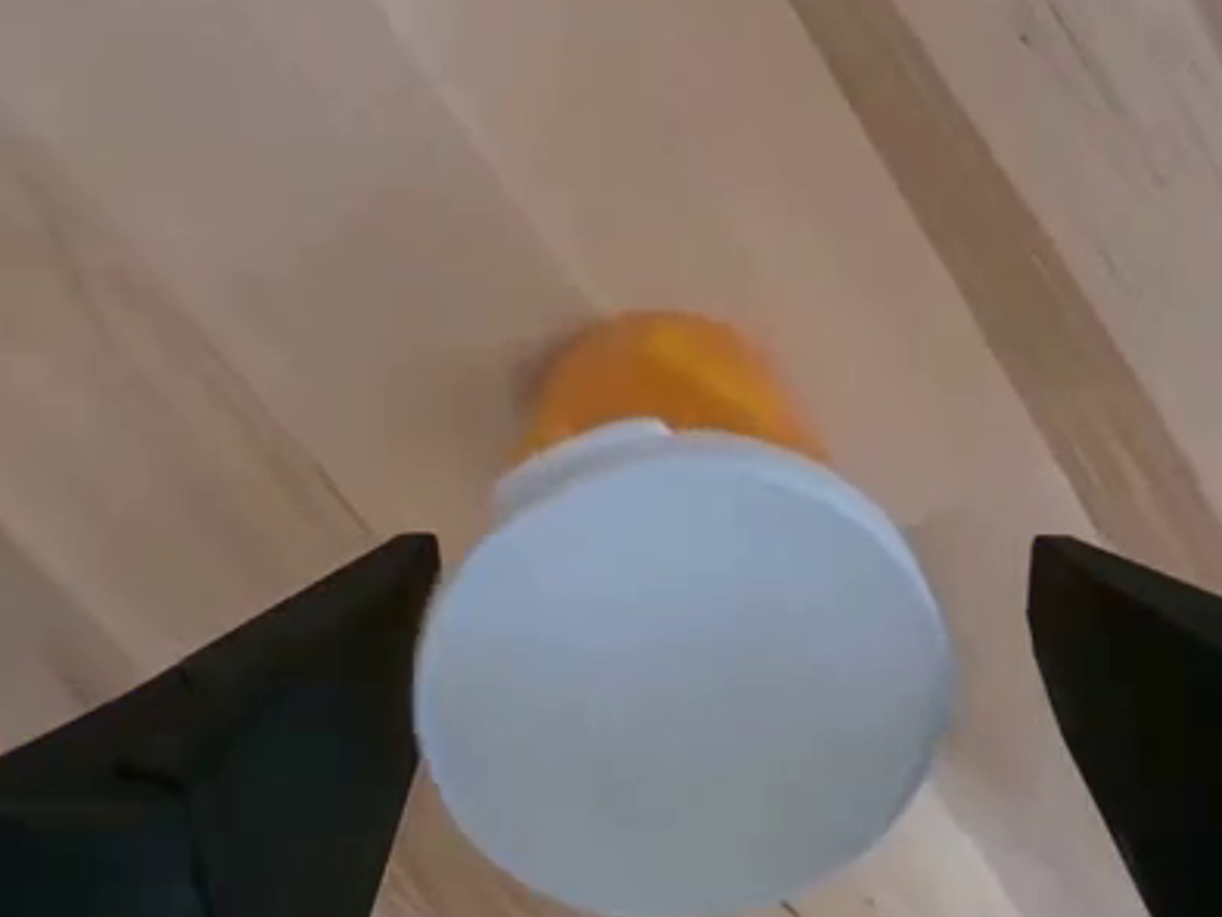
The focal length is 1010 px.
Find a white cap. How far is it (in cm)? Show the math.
Pixel: (676, 660)
Endpoints: (462, 570), (913, 795)
Span in the image = √((913 − 462)² + (795 − 570)²) = 504 px
Physical span ≈ 4.2 cm
Depth = focal length × physical span ÷ span in the image = 1010 × 4.2 ÷ 504 = 8.4 cm
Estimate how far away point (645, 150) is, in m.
0.133
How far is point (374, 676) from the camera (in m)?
0.085
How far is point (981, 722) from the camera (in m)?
0.161
